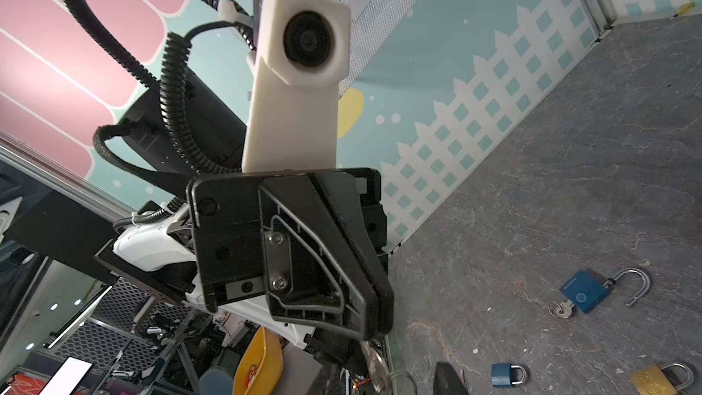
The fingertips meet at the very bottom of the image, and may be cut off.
[INFO] the brass padlock at x=655, y=387 left/right of gripper: Right
[INFO] claw tip to the small blue padlock at x=583, y=290 distance: 331 mm
[INFO] gripper-frame up/down to the brass padlock at x=655, y=387: Down by 147 mm
[INFO] the brass padlock at x=655, y=387 along-axis offset from the fingertips: 98 mm
